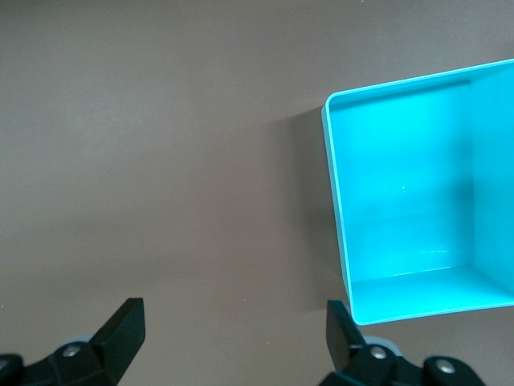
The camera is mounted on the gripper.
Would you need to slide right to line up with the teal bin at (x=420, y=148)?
yes
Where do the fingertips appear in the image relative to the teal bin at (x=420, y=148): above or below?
Below.
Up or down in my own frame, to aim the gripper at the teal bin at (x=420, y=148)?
Up.
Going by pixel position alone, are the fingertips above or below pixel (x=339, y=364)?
Above.
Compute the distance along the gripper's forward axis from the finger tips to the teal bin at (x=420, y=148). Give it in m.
Approx. 0.325 m.
